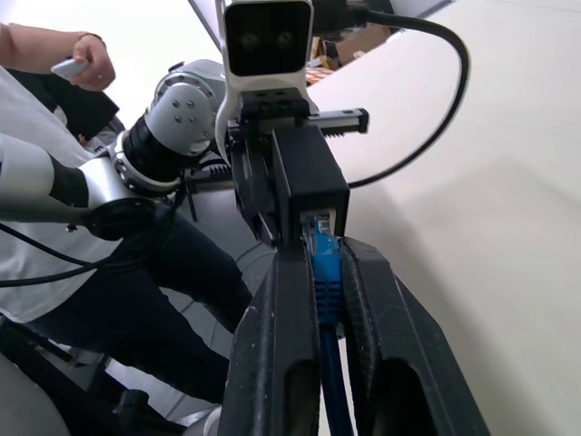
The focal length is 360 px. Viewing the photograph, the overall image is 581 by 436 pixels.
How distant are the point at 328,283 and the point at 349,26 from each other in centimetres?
14.2

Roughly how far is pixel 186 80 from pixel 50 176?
140 mm

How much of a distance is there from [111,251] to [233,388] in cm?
62.5

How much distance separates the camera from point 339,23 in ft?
0.558

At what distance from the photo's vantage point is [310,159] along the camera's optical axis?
4.97 inches

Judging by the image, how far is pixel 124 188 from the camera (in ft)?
1.026

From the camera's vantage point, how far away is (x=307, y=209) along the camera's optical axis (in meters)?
0.116

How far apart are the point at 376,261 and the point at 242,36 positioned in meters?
0.128

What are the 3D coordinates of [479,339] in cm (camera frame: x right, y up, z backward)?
(11.6, -7.3, -21.3)

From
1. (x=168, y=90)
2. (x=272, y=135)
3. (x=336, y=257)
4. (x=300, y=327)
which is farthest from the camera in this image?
(x=168, y=90)

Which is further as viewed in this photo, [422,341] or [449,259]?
[449,259]

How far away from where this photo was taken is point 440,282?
0.253m

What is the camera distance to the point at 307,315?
0.064 m

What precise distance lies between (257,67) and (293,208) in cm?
9.4

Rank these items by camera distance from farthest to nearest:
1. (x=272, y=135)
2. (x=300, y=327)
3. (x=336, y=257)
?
(x=272, y=135) → (x=336, y=257) → (x=300, y=327)

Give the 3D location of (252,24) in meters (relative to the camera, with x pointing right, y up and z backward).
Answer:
(-0.014, 0.085, -0.156)

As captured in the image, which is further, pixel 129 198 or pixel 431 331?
pixel 129 198

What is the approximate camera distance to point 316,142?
134 millimetres

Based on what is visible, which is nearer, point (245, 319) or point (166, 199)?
point (245, 319)

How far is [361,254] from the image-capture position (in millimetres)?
81

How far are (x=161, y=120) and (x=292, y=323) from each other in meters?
0.242

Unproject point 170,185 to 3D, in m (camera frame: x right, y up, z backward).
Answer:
(-0.103, 0.029, -0.320)

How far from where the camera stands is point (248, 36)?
0.160 m
